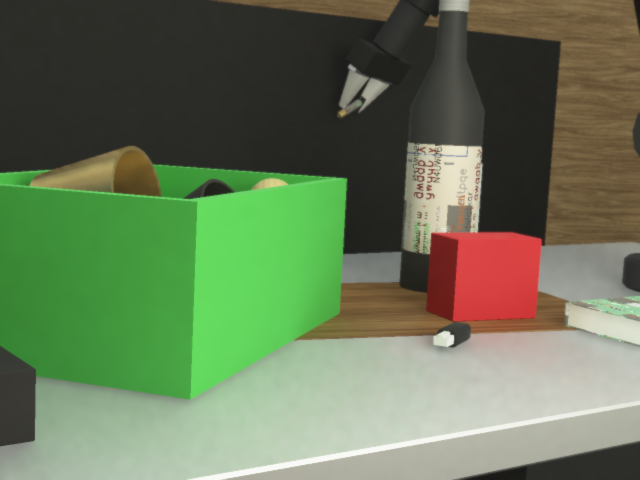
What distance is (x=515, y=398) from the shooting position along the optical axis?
0.64m

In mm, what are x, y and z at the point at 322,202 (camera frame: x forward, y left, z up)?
(806, -2, 31)

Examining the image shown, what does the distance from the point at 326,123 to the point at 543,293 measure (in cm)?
52.4

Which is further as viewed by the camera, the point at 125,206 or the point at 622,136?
the point at 622,136

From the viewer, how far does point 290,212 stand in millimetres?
736

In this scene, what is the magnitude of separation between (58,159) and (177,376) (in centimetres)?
71.2

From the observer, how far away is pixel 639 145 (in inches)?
42.47

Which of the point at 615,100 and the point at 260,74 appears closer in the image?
the point at 260,74

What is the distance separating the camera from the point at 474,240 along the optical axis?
2.836 ft

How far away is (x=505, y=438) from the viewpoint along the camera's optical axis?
0.58 meters

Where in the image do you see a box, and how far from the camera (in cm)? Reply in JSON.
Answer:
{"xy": [483, 276], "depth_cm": 87.3}

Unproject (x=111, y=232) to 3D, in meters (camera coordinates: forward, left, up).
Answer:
(0.603, 0.127, 0.005)

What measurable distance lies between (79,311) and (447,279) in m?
0.37

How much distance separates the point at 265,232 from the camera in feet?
2.27

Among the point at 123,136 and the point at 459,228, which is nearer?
the point at 459,228

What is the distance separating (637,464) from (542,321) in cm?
212.4

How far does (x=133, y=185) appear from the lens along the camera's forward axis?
0.73m

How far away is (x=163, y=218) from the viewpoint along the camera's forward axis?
1.938ft
